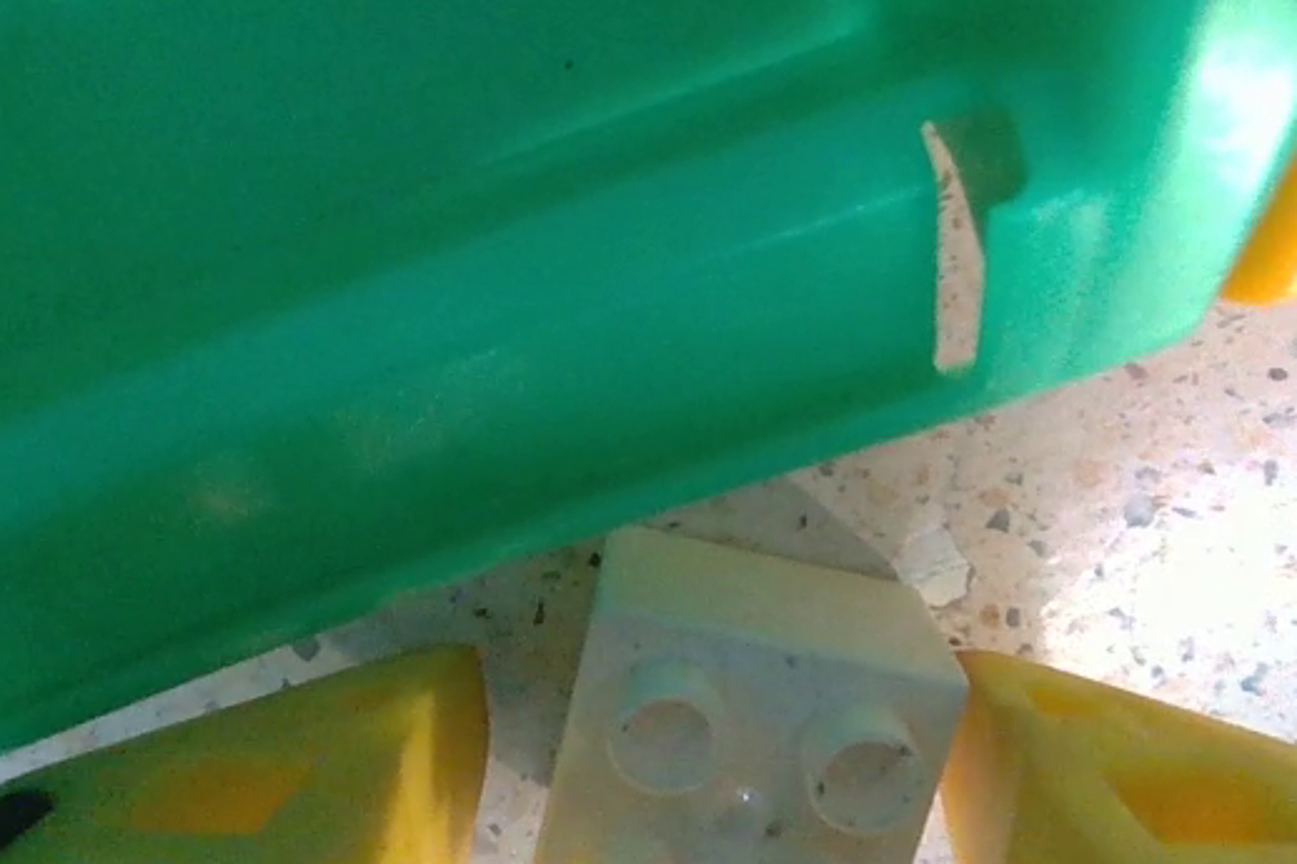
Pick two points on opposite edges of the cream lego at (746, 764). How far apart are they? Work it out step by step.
Actual span ~ 3.1 cm
Edge pixels: (566, 724), (930, 806)
Span in pixels = sqrt((930 - 566)**2 + (806 - 724)**2) = 373 px
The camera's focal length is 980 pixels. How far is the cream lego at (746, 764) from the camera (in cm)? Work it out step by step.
Depth = focal length * actual span / span in pixels = 980 * 3.1 / 373 = 8.1 cm
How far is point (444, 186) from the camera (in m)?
0.09
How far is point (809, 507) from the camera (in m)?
0.10
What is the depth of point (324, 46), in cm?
8.4
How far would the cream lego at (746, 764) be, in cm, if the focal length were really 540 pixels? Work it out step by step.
Depth = focal length * actual span / span in pixels = 540 * 3.1 / 373 = 4.5 cm
